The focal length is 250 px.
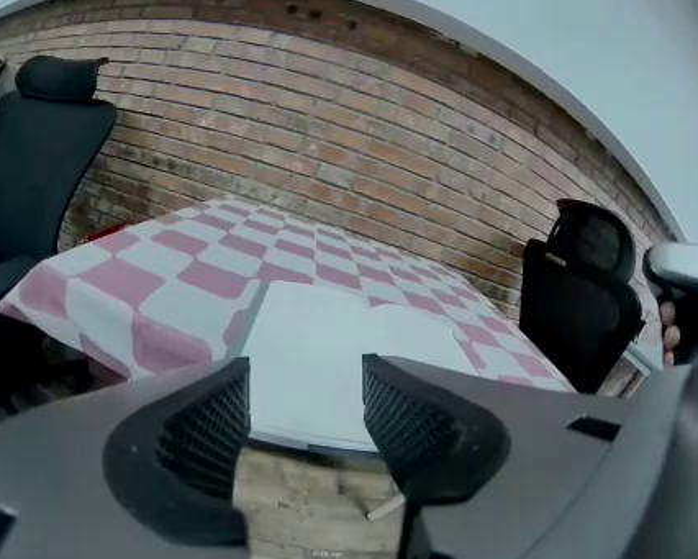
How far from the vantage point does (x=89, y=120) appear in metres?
0.344

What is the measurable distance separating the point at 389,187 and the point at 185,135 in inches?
26.02

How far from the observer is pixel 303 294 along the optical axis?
33.5 centimetres

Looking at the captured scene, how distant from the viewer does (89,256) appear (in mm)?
195

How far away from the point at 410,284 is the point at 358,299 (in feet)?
0.659

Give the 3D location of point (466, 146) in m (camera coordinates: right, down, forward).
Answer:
(0.379, -0.397, 0.684)

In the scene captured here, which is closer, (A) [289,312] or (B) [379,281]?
(A) [289,312]

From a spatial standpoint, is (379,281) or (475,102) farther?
(475,102)

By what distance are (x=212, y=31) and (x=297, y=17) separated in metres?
0.272

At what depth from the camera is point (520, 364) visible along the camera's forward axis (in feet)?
1.273

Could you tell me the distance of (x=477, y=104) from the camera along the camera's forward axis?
630 millimetres

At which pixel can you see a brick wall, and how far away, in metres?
[325, 141], 0.642 metres

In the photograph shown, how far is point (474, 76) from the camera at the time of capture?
1.936 ft

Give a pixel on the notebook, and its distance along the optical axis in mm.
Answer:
(318, 348), 257 mm

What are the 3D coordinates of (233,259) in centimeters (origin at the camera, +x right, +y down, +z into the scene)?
(-17.0, -2.6, 34.1)

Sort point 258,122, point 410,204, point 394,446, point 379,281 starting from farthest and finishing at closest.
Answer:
1. point 410,204
2. point 258,122
3. point 379,281
4. point 394,446

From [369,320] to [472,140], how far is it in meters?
0.693

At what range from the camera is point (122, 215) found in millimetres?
655

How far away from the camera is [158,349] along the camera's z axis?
0.603 feet
